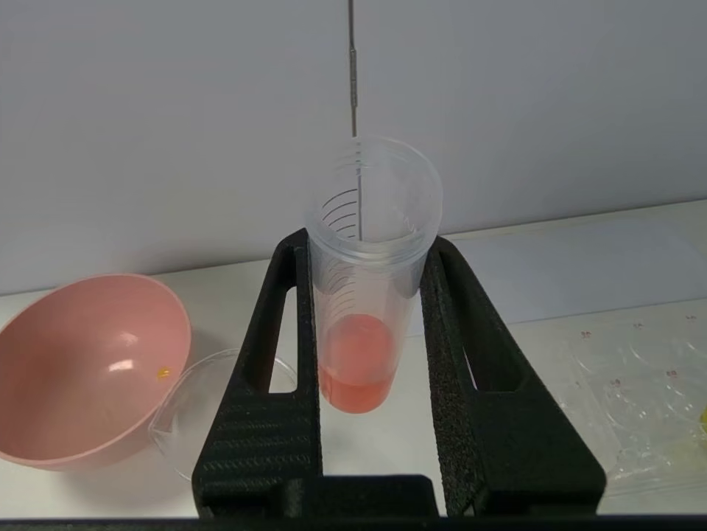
The pink bowl seen at column 75, row 369 lies at roughly 373 mm from the camera.
Point column 112, row 390 lies at roughly 373 mm from the camera.
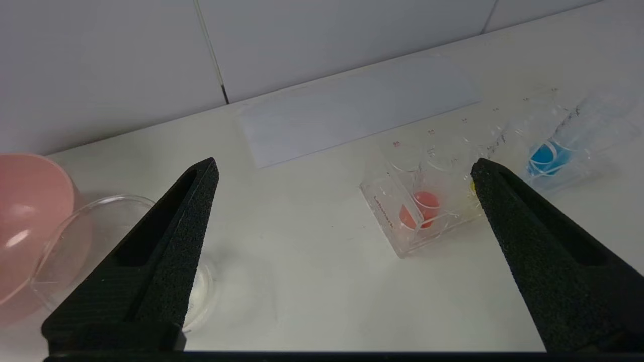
The pink bowl seen at column 25, row 200 lies at roughly 304 mm from the camera.
Point column 386, row 88 lies at roughly 423 mm from the camera.
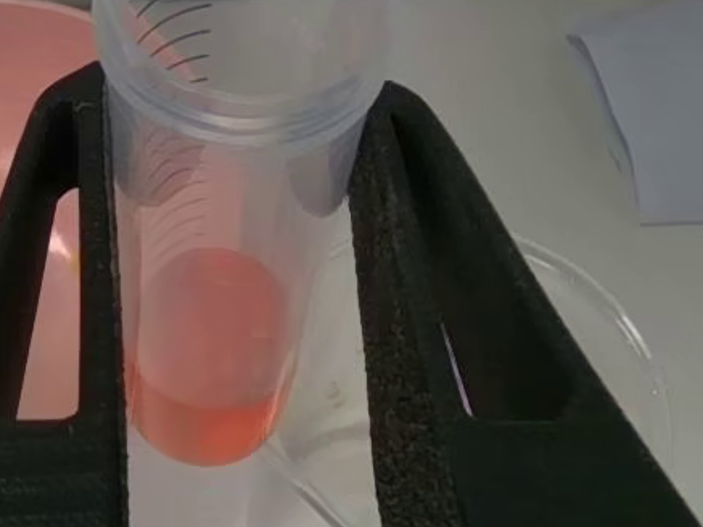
The tube seen at column 211, row 339 lies at roughly 137 mm from the camera.
Point column 234, row 166 lies at roughly 109 mm from the camera.
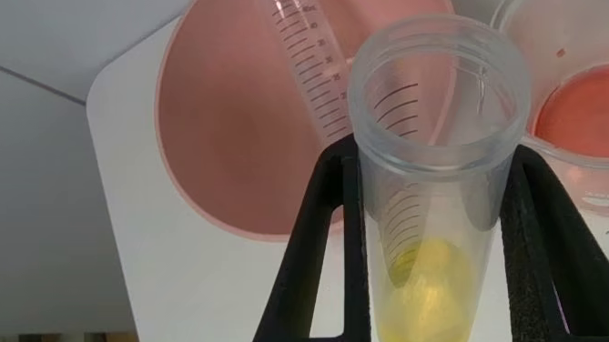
Point column 163, row 264 lies at roughly 367 mm from the camera.
The yellow tube seen at column 431, row 190 lies at roughly 107 mm from the camera.
